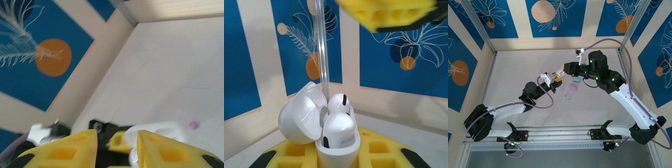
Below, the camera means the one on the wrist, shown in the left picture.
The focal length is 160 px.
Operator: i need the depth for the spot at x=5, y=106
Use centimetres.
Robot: about 63.2 cm
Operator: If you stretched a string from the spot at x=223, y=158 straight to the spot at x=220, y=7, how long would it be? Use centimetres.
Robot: about 49.6 cm
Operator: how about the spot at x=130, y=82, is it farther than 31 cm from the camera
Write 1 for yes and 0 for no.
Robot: 1
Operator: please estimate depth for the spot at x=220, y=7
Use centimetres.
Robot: about 55.0 cm
